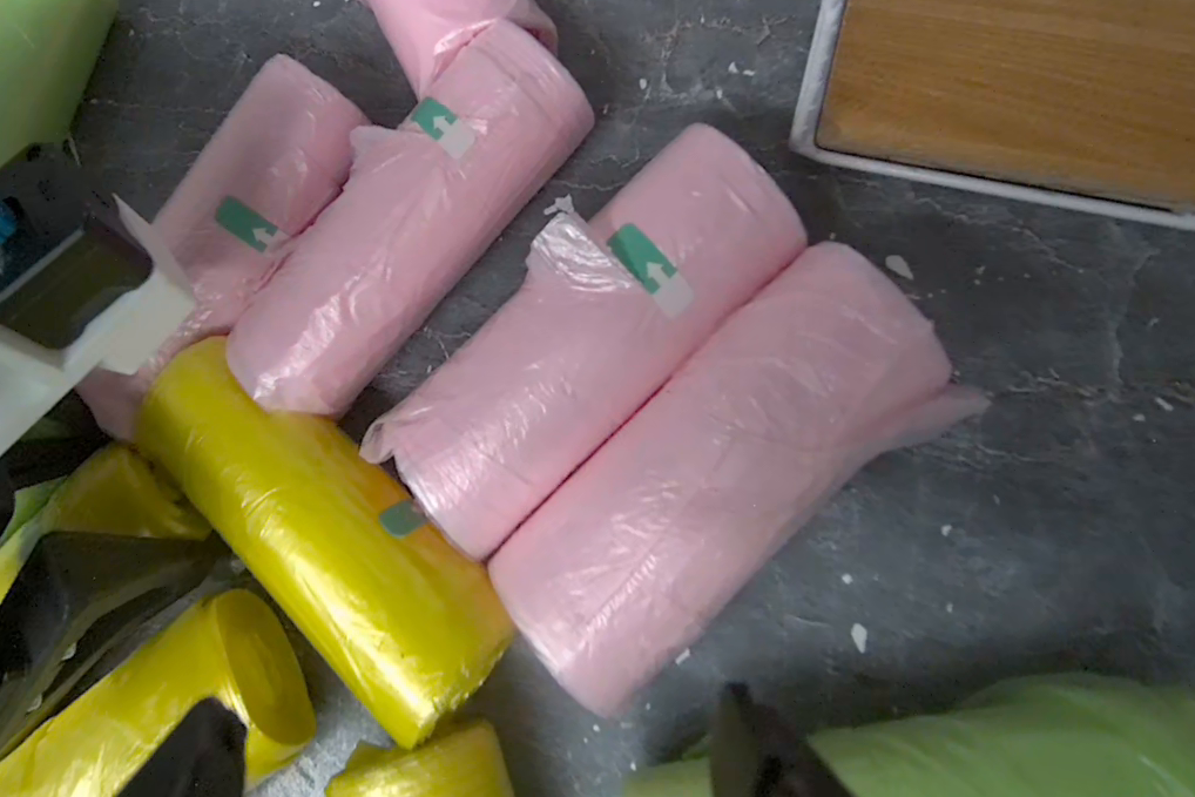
A point one quarter of the way from the yellow roll at column 387, row 598 toward the pink roll at column 810, row 387 lies on which side of the yellow roll at column 387, row 598, right or left?
right
If the pink roll at column 810, row 387 were pushed sideways toward the image's middle, would it go left or right?
left
If the photo were flipped upside down, which of the yellow roll at column 387, row 598 or the pink roll at column 810, row 387 would end up nearer the top edge?
the yellow roll
